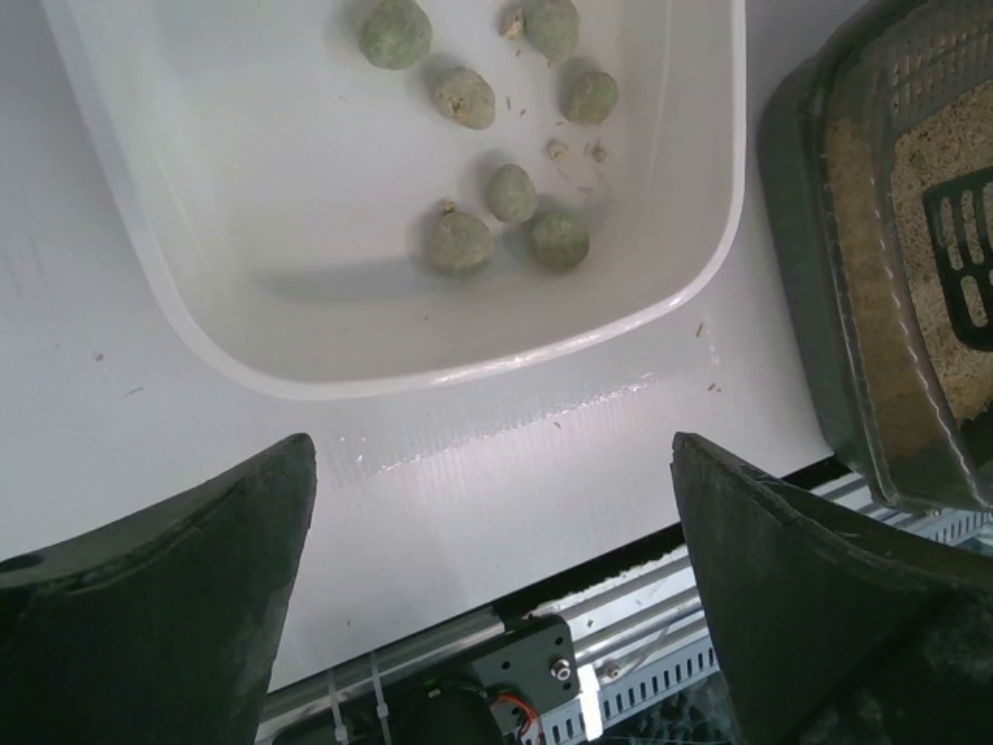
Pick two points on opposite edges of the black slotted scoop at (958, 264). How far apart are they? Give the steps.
Actual span: about 12.1 cm
Opposite edges: (958, 179), (958, 337)
Span in the image = 337 - 179 = 158 px
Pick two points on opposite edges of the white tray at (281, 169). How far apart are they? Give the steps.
Actual span: about 27.2 cm
Opposite edges: (117, 199), (740, 199)
Span in the image = 740 - 117 = 623 px
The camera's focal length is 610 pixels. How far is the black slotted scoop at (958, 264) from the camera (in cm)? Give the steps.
Distance from the camera = focal length * actual span / span in the image = 610 * 12.1 / 158 = 46.7 cm
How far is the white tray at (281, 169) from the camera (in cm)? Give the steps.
Distance from the camera = focal length * actual span / span in the image = 610 * 27.2 / 623 = 26.6 cm
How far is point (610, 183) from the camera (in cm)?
36.1
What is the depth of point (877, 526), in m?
0.088
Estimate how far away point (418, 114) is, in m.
0.311
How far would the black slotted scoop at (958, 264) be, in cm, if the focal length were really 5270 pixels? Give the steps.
Distance from the camera = focal length * actual span / span in the image = 5270 * 12.1 / 158 = 403.6 cm
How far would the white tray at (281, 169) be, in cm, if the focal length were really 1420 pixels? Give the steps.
Distance from the camera = focal length * actual span / span in the image = 1420 * 27.2 / 623 = 62.0 cm
